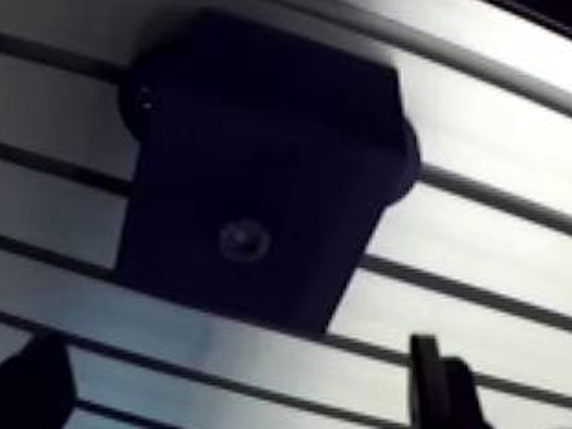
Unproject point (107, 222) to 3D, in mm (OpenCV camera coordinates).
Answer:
(-79, 3, 304)

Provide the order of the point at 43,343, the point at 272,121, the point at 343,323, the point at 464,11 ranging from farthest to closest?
the point at 343,323, the point at 464,11, the point at 272,121, the point at 43,343

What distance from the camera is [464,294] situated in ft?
1.04

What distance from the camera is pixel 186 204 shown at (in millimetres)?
211

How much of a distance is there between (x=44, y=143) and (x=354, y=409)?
0.21 metres

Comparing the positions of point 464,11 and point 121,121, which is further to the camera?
point 121,121

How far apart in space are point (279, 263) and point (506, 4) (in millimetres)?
132

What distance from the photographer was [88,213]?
30.2 cm

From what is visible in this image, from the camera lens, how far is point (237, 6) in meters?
0.25

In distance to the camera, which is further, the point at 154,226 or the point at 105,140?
the point at 105,140

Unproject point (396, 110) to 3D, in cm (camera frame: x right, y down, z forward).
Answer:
(3.5, -3.4, 22.4)

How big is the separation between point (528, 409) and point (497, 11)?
0.22 meters

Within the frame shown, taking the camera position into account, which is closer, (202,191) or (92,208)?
(202,191)

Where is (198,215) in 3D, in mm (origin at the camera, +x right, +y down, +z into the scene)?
(-26, 0, 213)

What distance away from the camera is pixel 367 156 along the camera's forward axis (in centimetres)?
19.7

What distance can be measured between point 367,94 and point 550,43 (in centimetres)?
7.7

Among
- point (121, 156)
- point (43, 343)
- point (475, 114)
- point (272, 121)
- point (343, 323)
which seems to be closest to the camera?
point (43, 343)

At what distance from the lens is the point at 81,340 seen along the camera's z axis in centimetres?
35.4

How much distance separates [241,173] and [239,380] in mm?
177

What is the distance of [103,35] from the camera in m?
0.26

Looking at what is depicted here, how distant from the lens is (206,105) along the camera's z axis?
19.3 centimetres

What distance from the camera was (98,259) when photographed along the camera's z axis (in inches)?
12.45

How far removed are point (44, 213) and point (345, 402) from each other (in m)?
0.18
